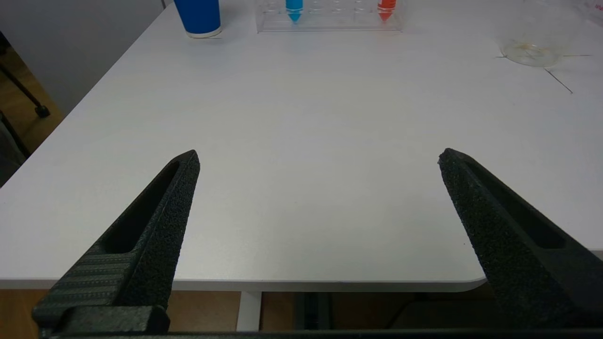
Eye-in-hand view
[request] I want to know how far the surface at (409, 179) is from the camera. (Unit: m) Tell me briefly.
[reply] Approximately 0.299 m.
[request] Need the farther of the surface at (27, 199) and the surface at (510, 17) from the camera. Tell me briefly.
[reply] The surface at (510, 17).
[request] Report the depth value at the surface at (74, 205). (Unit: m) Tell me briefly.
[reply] It's 0.289 m away.
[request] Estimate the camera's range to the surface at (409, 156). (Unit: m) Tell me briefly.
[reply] It's roughly 0.319 m from the lens.
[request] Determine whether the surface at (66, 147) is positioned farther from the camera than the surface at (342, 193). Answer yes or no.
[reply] Yes
